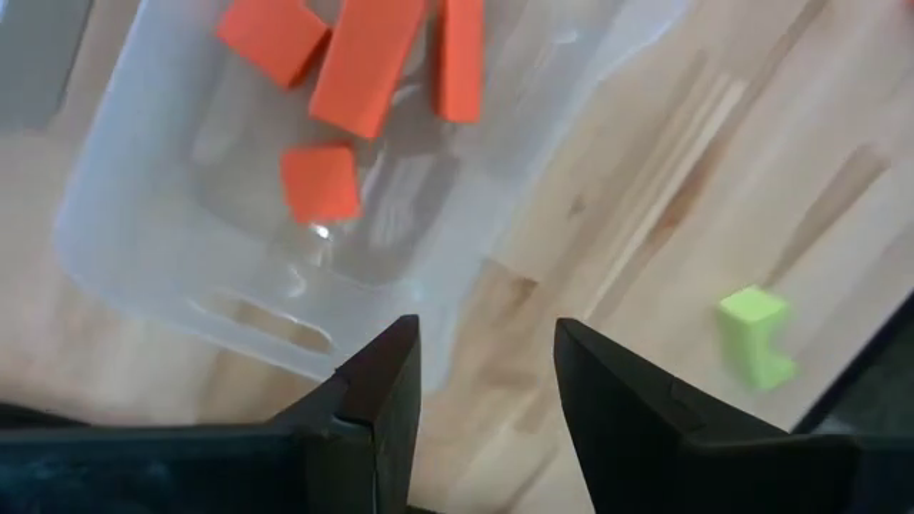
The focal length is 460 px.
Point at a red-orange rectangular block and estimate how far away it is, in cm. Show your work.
Pixel: (376, 29)
Edges: (330, 45), (400, 71)
Apparent size = √((400 − 330)² + (71 − 45)²) = 75 px
Real size ≈ 2.8 cm
Depth = focal length × real size / apparent size = 460 × 2.8 / 75 = 17.2 cm
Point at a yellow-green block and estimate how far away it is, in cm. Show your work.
Pixel: (753, 309)
Edges: (750, 288), (764, 388)
Apparent size = √((764 − 750)² + (388 − 288)²) = 101 px
Real size ≈ 6.9 cm
Depth = focal length × real size / apparent size = 460 × 6.9 / 101 = 31.4 cm
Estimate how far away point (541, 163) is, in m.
0.248
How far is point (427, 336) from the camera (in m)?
0.273
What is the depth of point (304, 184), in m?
0.192
